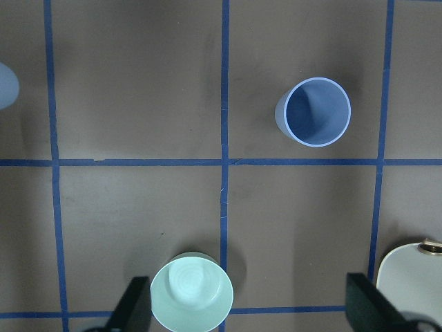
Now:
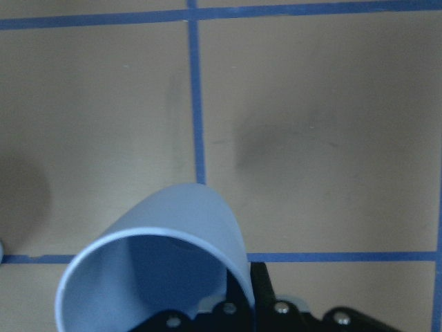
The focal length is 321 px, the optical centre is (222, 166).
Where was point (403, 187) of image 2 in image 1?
[357, 114]
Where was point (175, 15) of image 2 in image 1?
out of view
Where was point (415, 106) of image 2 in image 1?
[366, 61]
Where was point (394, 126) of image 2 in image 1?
[352, 74]
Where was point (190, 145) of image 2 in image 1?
[219, 81]
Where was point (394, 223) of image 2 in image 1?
[351, 138]
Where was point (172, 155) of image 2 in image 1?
[206, 87]
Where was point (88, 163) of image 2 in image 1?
[146, 91]
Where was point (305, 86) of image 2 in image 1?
[297, 44]
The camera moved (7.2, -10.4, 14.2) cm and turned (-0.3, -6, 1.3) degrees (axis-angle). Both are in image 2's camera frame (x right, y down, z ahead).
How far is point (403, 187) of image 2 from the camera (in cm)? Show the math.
Match in image 1: (357, 114)
Lens distortion: small
Corrected for the turn = (357, 114) rotated by (0.3, 6, -1.3) degrees = (397, 106)
Parallax in y = 106 - 187 = -81 px
Pixels from centre = 106 - 166 = -60 px
Depth = (focal length × move down - pixels from centre × move ahead) / parallax = (321 × (-10.4) - (-60) × 14.2) / (-81) = (-3338.4 - (-852)) / (-81) = -2486.4 / (-81) = 30.7 cm
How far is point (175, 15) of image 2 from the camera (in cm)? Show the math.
Match in image 1: out of view, so can't triangulate
Depth by eye ≈ 29.7 cm
